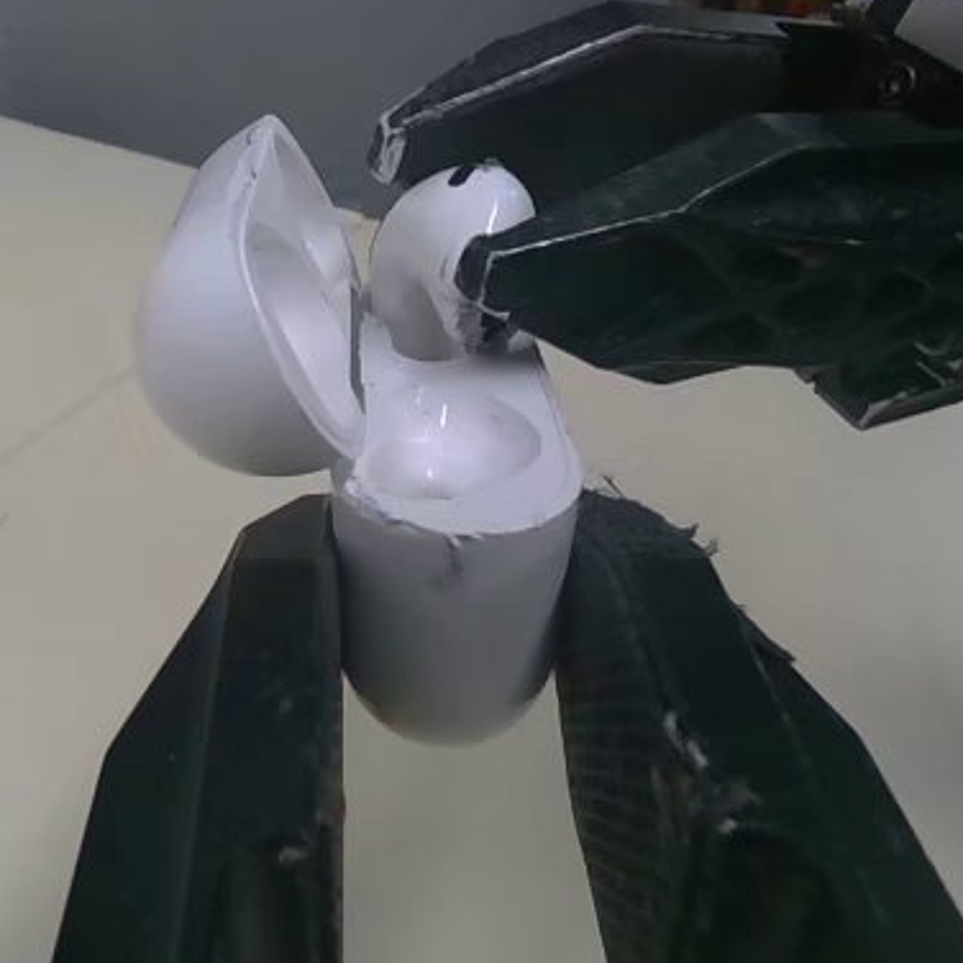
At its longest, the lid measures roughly 3cm.
